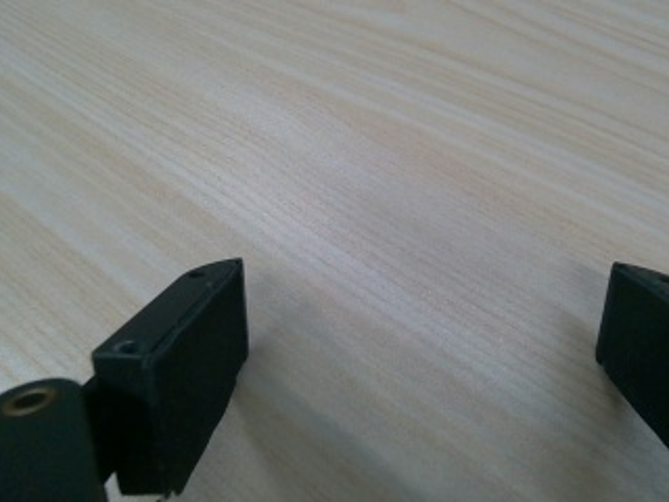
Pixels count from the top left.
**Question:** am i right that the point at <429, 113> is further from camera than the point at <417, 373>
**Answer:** yes

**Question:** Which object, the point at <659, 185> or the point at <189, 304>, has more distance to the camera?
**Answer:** In this photo, of the point at <659, 185> and the point at <189, 304>, the more distant one is the point at <659, 185>.

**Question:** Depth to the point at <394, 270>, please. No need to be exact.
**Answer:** The depth of the point at <394, 270> is 12cm.

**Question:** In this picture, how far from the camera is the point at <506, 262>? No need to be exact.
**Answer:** In this image, the depth of the point at <506, 262> is roughly 11cm.

